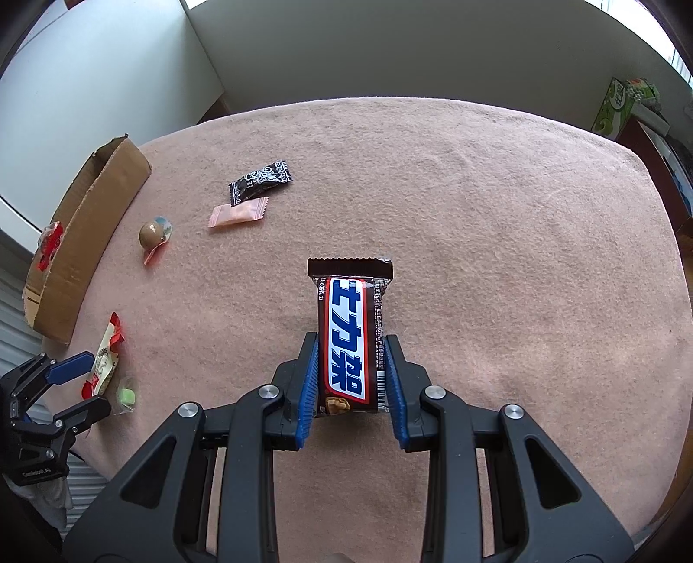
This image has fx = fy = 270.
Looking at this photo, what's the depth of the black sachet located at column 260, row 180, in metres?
That's 0.182 m.

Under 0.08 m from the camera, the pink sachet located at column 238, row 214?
no

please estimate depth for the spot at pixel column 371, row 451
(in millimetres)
Maybe 107 mm.

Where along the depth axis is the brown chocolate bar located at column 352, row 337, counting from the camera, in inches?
Somewhere near 4.2 in.

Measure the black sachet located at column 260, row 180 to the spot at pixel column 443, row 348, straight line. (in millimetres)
I get 165 mm.

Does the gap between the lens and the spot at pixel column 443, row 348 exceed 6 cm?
yes

